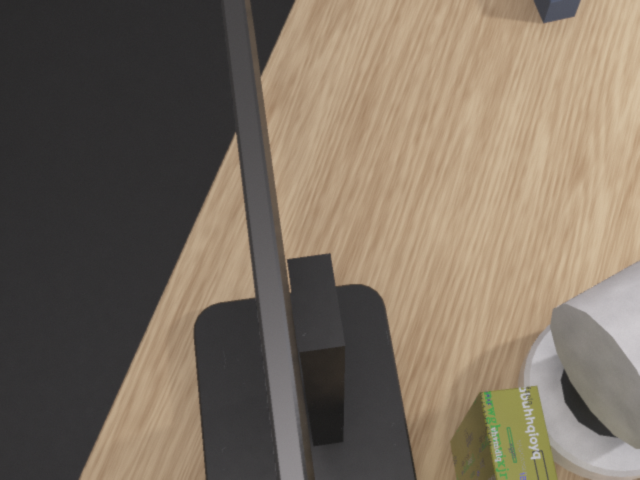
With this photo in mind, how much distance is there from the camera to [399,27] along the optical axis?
35.28 inches

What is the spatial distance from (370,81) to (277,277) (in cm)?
64.5

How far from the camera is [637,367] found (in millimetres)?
515

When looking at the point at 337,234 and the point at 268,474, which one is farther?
the point at 337,234

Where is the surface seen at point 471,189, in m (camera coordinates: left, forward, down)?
(-0.143, 0.819, -0.048)

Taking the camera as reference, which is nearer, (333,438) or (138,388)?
(333,438)

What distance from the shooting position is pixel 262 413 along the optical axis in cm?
72.7

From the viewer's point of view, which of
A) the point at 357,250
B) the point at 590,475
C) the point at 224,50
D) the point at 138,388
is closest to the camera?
the point at 590,475

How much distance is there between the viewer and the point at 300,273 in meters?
0.486

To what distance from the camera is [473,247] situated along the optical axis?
0.795 m

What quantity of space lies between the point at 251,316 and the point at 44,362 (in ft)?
2.592

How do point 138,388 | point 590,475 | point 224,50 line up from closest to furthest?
point 590,475 < point 138,388 < point 224,50

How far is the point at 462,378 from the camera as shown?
745mm

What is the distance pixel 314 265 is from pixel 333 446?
0.902ft

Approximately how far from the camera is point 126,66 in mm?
1668

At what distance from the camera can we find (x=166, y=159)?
62.34 inches

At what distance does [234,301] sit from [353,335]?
0.359 feet

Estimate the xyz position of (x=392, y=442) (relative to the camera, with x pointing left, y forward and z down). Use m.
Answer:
(-0.060, 0.715, 0.167)

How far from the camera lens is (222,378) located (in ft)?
2.426

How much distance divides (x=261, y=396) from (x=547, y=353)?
0.789 ft

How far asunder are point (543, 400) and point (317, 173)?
295 millimetres

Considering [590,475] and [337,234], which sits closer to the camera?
[590,475]

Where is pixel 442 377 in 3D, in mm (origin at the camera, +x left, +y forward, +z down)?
(-105, 746, 118)
